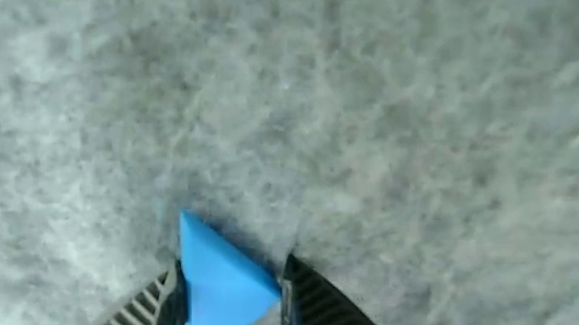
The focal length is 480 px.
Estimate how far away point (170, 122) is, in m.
0.095
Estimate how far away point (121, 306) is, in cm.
10.2
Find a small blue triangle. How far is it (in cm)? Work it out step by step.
Pixel: (220, 286)
Edge pixels: (187, 290), (280, 286)
Size in the image = √((280 − 187)² + (290 − 286)²) = 93 px
Physical size ≈ 2.2 cm
Distance = focal length × physical size / size in the image = 480 × 2.2 / 93 = 11.4 cm
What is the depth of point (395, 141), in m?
0.101
